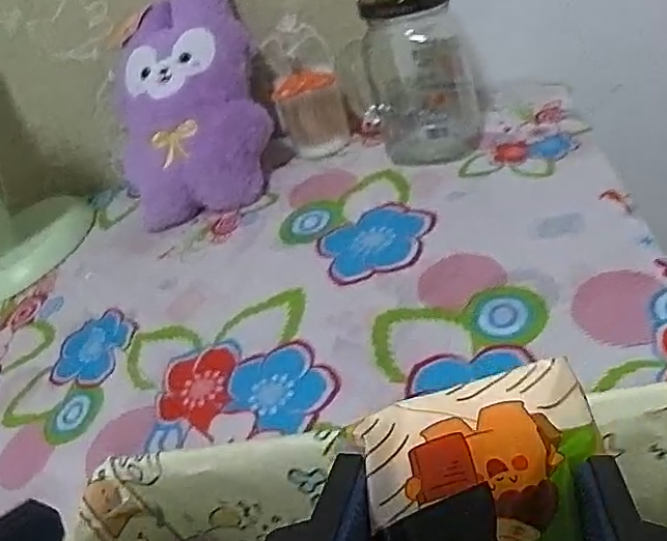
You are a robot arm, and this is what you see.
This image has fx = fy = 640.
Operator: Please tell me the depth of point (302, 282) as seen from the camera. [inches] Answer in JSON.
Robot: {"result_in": 16.9}
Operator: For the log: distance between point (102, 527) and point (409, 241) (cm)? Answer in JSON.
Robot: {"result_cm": 29.5}
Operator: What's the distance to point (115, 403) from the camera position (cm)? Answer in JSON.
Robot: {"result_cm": 38.9}
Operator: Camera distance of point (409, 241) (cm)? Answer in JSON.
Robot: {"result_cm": 43.2}
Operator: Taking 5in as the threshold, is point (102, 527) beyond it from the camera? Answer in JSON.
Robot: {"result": true}
